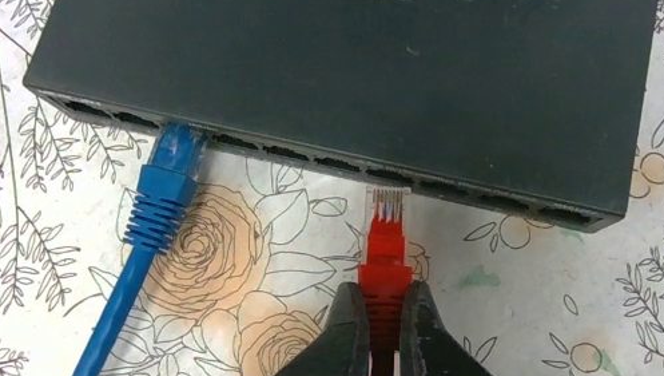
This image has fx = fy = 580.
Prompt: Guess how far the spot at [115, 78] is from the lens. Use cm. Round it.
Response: It's about 16 cm away.

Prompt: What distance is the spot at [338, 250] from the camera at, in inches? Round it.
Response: Somewhere near 6 in.

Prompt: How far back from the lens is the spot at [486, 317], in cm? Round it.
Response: Roughly 15 cm.

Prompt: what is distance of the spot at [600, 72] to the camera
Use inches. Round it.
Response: It's about 6 in away.

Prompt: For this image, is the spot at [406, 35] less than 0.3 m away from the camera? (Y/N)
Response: Y

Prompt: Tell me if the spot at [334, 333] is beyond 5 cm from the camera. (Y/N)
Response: Y

